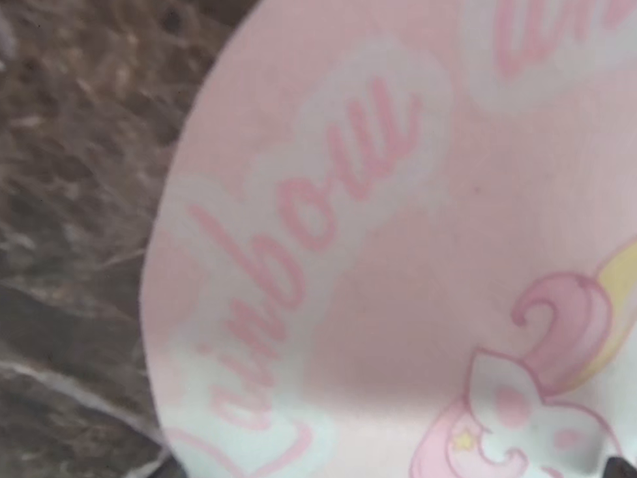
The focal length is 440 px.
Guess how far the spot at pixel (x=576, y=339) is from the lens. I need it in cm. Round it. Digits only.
8
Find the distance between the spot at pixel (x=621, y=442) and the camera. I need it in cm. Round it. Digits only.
9
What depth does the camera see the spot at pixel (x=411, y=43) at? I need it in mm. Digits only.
59
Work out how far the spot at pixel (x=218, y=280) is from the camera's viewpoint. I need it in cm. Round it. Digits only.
8
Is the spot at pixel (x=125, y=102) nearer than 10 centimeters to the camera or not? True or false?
True.
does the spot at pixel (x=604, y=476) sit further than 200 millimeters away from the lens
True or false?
False.
